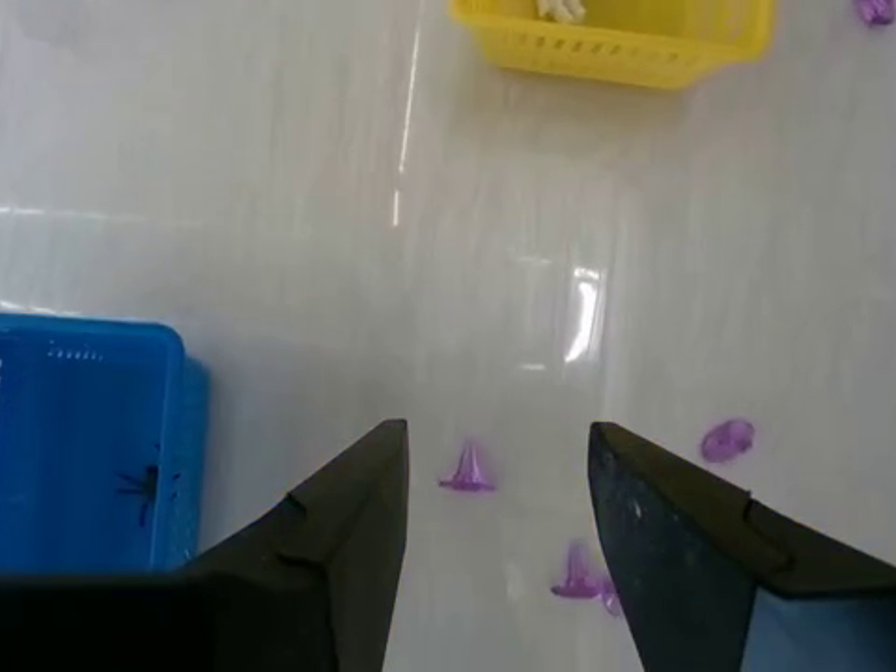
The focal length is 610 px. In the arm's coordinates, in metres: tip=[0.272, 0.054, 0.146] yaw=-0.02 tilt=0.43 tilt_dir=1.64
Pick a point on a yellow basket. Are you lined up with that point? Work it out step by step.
Yellow basket: at (618, 34)
Going straight down, the gripper lands at: (485, 415)
Gap right in the picture: about 0.046 m
Gap up in the picture: about 0.135 m
Picture right, in the arm's axes = (cos(yaw), sin(yaw)) = (cos(-0.02), sin(-0.02)) = (1.000, -0.020)
Picture up, in the arm's axes = (-sin(yaw), cos(yaw)) = (0.020, 1.000)
Move = gap right * picture right + gap up * picture up = 0.046 * (1.000, -0.020) + 0.135 * (0.020, 1.000) = (0.049, 0.134) m
Target = tip + move = (0.272, 0.054) + (0.049, 0.134) = (0.321, 0.188) m
Distance to move = sqrt(0.049^2 + 0.134^2) = 0.143 m
Lined up (within 0.02 m)? 0.143 >= 0.02, so no
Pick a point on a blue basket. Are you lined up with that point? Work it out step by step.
Blue basket: at (21, 439)
Going straight down, the gripper lands at: (485, 415)
Gap right in the picture: about -0.202 m
Gap up in the picture: about -0.011 m
Picture right, in the arm's axes = (cos(yaw), sin(yaw)) = (cos(-0.02), sin(-0.02)) = (1.000, -0.020)
Picture up, in the arm's axes = (-sin(yaw), cos(yaw)) = (0.020, 1.000)
Move = gap right * picture right + gap up * picture up = -0.202 * (1.000, -0.020) + (-0.011) * (0.020, 1.000) = (-0.202, -0.007) m
Target = tip + move = (0.272, 0.054) + (-0.202, -0.007) = (0.070, 0.047) m
Distance to move = sqrt((-0.202)^2 + (-0.007)^2) = 0.202 m
Lined up (within 0.02 m)? 0.202 >= 0.02, so no
